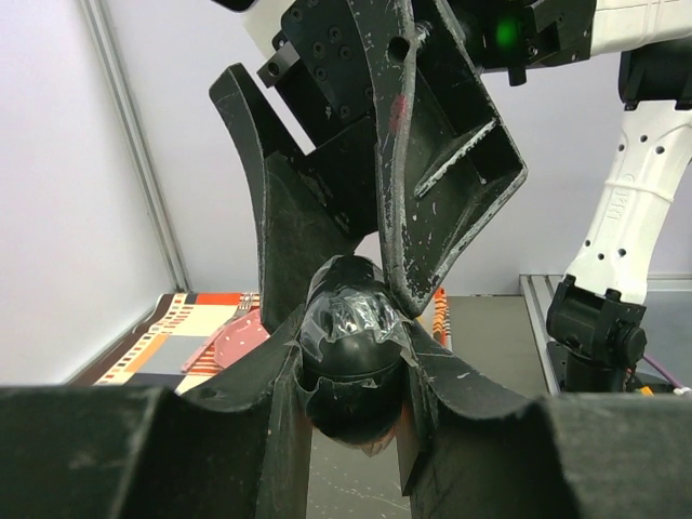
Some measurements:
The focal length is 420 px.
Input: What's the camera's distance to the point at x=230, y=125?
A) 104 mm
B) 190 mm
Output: B
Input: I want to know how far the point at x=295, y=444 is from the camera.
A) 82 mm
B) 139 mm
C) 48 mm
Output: A
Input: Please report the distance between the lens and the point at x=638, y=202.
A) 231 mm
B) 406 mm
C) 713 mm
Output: B
